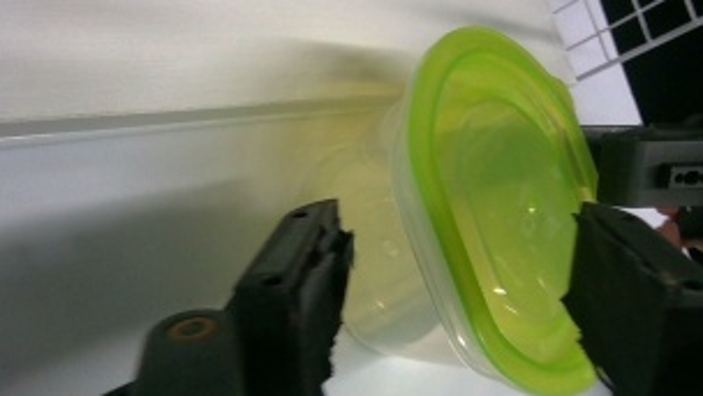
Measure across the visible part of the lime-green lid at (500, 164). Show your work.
Actual size ≈ 10.0 cm
Endpoints: (456, 31), (576, 391)
Size in the image = √((576 − 456)² + (391 − 31)²) = 379 px
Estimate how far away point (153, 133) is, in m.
0.129
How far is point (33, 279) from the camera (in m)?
0.103
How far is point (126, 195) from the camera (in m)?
0.120
